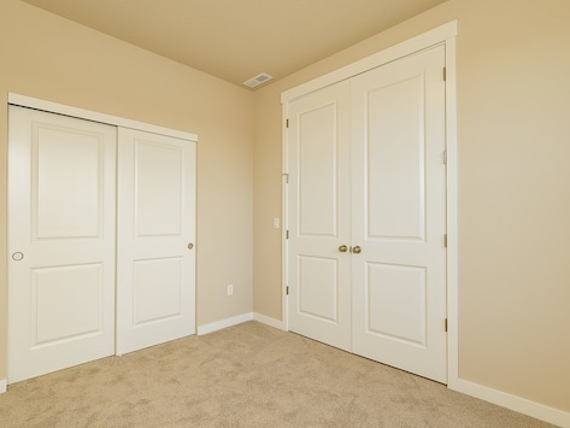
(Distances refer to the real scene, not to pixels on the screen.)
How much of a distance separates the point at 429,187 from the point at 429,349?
1.25 m

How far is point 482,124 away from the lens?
2.24 meters

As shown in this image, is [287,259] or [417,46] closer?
[417,46]

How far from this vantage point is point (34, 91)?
231 cm

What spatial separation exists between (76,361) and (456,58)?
12.7 feet

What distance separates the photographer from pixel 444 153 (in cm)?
241

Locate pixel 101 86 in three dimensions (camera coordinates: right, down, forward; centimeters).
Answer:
(-165, -114, 269)

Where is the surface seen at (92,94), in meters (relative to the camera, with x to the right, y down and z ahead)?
(-1.70, -1.05, 2.64)

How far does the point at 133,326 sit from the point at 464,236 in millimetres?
2937

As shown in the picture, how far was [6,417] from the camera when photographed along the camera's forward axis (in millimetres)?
1835

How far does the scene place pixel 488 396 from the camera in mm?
2163

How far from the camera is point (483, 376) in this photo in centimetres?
220

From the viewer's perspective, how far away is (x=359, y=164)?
9.41 ft

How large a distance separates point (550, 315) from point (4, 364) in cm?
367

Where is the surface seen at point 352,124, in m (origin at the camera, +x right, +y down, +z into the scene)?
(0.62, -0.84, 2.93)

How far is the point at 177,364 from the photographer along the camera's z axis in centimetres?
261

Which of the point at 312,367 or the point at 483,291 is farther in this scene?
the point at 312,367

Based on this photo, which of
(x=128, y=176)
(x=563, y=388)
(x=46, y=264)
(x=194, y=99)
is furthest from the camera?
(x=194, y=99)

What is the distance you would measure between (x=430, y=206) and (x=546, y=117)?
2.84 feet

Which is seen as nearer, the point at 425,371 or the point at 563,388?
the point at 563,388

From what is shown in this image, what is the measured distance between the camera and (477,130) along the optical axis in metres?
2.26

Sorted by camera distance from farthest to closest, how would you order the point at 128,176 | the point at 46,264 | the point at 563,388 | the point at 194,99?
the point at 194,99 → the point at 128,176 → the point at 46,264 → the point at 563,388

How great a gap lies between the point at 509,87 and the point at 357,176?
1226 millimetres
